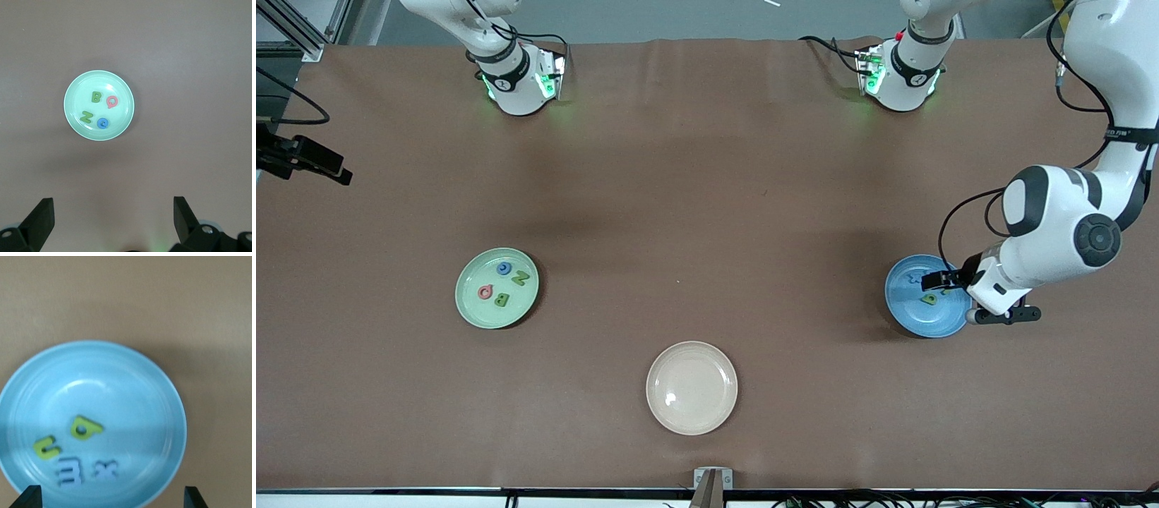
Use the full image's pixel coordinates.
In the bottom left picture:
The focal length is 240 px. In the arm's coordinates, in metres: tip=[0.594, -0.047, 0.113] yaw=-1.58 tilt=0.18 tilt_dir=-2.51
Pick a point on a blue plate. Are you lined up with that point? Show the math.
Blue plate: pixel (88, 375)
Spot straight below the gripper: (108, 440)
Gap right in the image ≈ -0.017 m
Gap up in the image ≈ 0.075 m
Image right, in the arm's axes = (cos(yaw), sin(yaw)) = (cos(-1.58), sin(-1.58)) = (-0.009, -1.000)
Image up, in the arm's axes = (-sin(yaw), cos(yaw)) = (1.000, -0.009)
Move = gap right × image right + gap up × image up = -0.017 × (-0.009, -1.000) + 0.075 × (1.000, -0.009) = (0.075, 0.016) m
Target = tip + move = (0.594, -0.047) + (0.075, 0.016) = (0.669, -0.031) m
Distance to move = √(0.075² + 0.016²) = 0.077 m
Lined up (within 0.02 m)? 0.077 ≥ 0.02, so no
